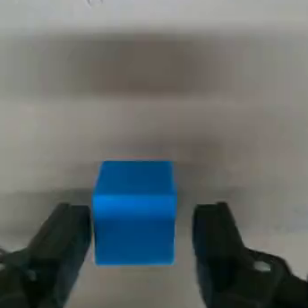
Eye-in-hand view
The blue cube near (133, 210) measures 3.4 cm across.
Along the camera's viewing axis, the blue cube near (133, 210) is 14.0 cm out.
